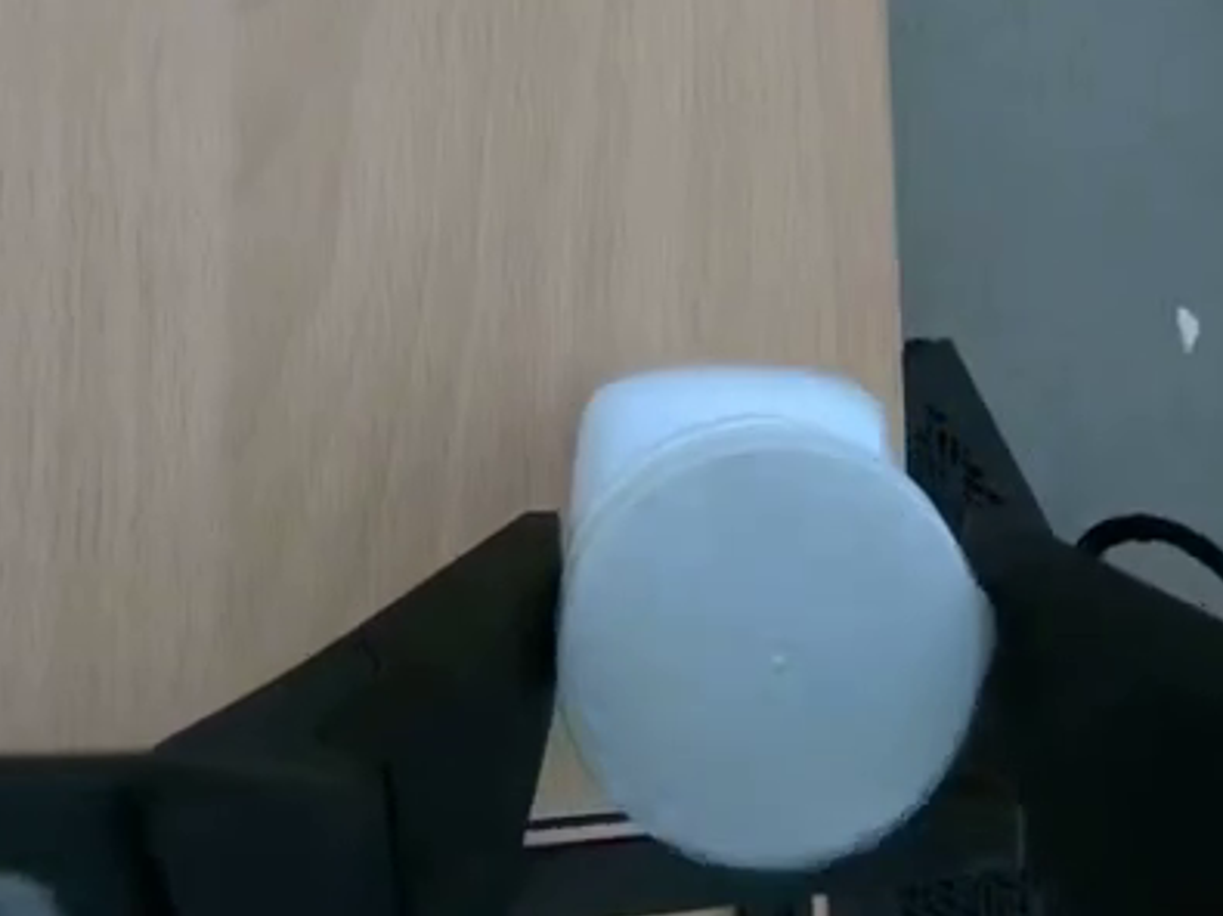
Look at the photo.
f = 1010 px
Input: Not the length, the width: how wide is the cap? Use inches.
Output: 1.5 inches
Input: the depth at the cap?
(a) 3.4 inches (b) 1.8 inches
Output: a
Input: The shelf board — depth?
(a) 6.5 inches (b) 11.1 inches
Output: a
